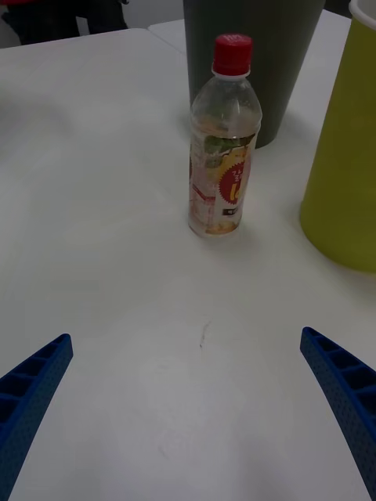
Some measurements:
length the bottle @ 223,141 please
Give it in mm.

Maybe 201 mm.

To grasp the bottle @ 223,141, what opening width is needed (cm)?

6.3 cm

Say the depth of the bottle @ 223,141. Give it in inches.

It's roughly 11.1 in from the lens.

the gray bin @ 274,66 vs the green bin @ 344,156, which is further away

The gray bin, it's more distant.

